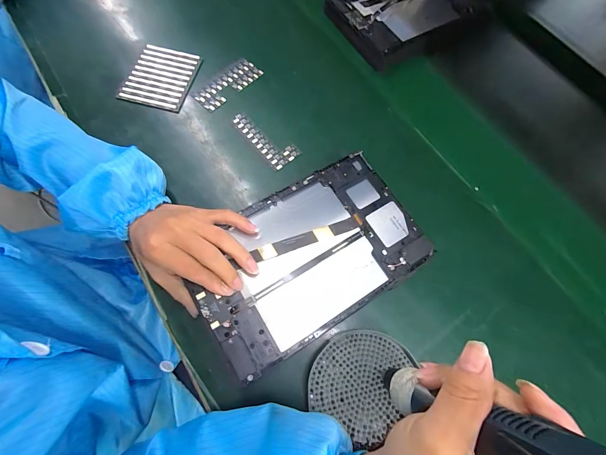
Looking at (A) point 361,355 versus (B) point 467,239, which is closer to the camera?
(A) point 361,355

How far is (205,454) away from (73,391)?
0.387 feet

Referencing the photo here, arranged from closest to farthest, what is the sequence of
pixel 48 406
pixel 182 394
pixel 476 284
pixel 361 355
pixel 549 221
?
1. pixel 48 406
2. pixel 361 355
3. pixel 476 284
4. pixel 549 221
5. pixel 182 394

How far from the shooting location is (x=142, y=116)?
0.380 meters

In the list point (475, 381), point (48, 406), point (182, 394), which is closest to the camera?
point (475, 381)

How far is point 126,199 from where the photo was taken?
11.09 inches

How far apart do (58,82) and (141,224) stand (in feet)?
0.922

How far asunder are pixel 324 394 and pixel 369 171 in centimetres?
24.4

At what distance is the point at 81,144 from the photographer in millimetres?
291

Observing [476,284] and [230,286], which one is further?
[476,284]

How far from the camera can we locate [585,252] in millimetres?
351

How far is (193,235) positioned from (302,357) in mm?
164

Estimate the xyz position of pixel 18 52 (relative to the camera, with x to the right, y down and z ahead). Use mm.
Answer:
(-589, -361, 585)

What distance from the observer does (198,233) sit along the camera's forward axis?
0.265m

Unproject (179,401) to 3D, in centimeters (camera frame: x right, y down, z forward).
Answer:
(-17.8, 25.1, 40.9)

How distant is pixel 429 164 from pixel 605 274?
251 mm

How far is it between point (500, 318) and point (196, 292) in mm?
324

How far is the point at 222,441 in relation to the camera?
0.802ft

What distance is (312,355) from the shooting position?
289 millimetres

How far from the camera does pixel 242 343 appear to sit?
0.264m

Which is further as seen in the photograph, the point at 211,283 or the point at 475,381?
the point at 211,283

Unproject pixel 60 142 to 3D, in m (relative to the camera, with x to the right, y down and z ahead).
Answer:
(-0.245, -0.086, 0.285)

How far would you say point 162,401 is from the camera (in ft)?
1.297
